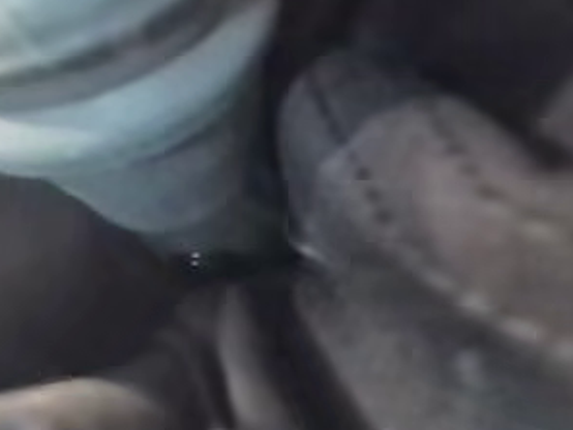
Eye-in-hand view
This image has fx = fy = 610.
Prompt: Report the depth value at the surface at (68, 119). Measure in cm.
Response: 6.1

Prompt: 3 cm: is the surface at (24, 76) farther than that from the camera?
Response: Yep.

Prompt: Okay, the surface at (318, 175) versus the surface at (570, 427): which one's closer to the camera?
Response: surface at (570, 427)

Prompt: Find the depth of the surface at (527, 215). Measure in cm.
Response: 6.3

